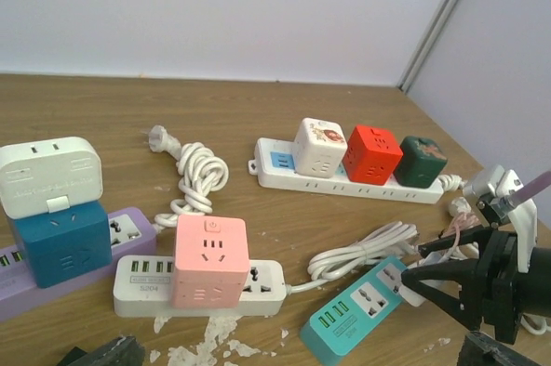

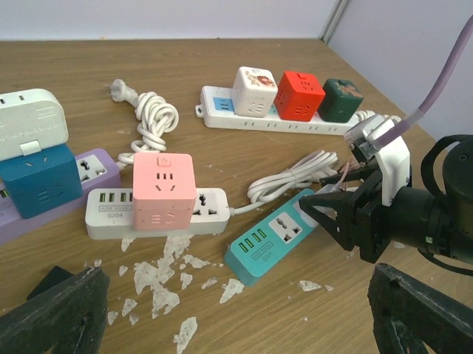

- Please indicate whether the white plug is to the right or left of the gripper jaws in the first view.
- Left
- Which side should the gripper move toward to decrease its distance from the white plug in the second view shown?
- Left
